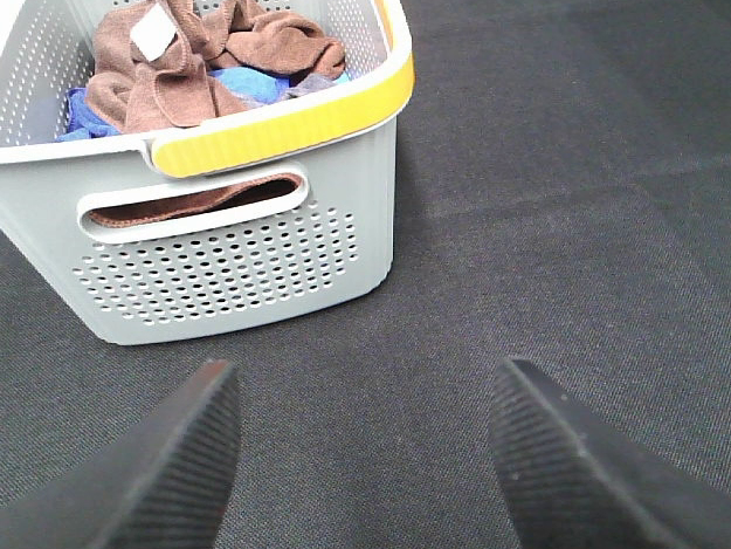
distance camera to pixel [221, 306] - 387 millimetres.
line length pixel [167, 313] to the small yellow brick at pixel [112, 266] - Not in the image.
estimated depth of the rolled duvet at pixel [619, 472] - Not in frame.
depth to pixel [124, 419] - 386 millimetres.
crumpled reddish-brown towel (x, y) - [166, 88]
